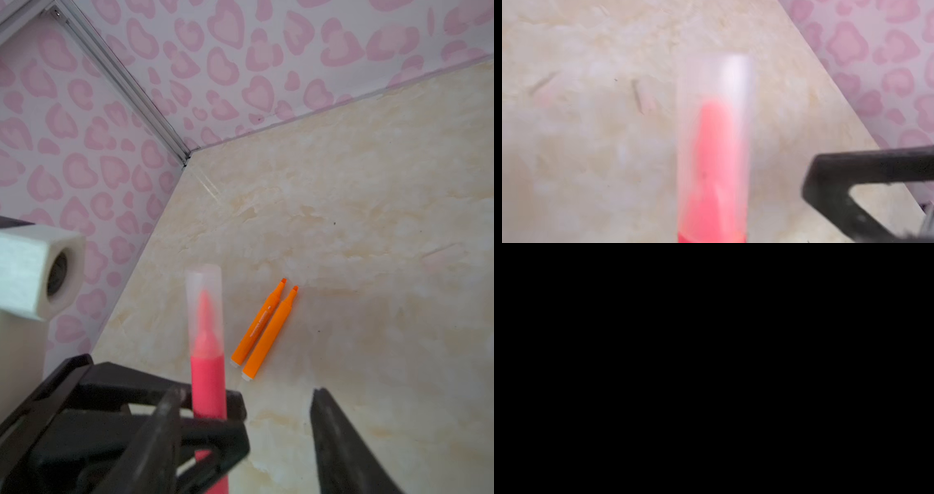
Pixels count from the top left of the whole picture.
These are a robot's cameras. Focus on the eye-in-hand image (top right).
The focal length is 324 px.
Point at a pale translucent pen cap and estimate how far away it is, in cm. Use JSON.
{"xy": [715, 126], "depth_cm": 6.1}
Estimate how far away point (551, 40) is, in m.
0.333
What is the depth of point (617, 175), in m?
0.303
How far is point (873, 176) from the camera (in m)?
0.108
